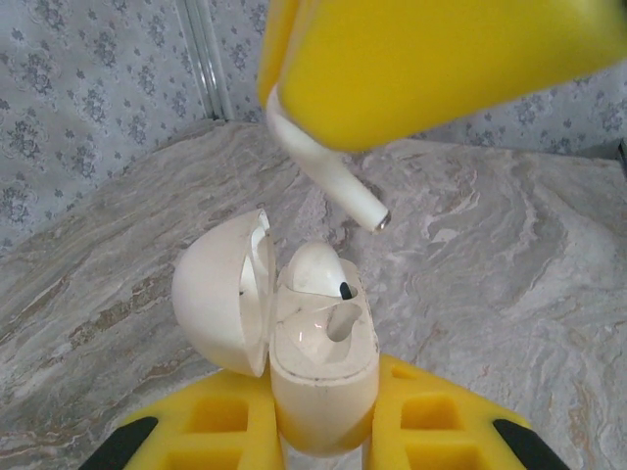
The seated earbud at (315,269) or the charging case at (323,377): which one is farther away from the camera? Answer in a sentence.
Checking the seated earbud at (315,269) against the charging case at (323,377), the farther from the camera turns out to be the seated earbud.

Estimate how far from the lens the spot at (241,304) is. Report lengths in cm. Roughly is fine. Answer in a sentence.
In this image, the depth of the spot at (241,304) is roughly 6 centimetres.

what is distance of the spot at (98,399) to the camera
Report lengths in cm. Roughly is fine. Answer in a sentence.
The depth of the spot at (98,399) is 31 centimetres.

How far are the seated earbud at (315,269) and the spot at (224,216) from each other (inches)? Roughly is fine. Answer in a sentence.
Measured in 3D, the distance from the seated earbud at (315,269) to the spot at (224,216) is 17 inches.

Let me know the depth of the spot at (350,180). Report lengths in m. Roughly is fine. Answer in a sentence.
From where the picture was taken, the spot at (350,180) is about 0.07 metres away.

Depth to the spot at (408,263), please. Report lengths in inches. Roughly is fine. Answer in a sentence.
Measured from the camera, the spot at (408,263) is 16 inches away.

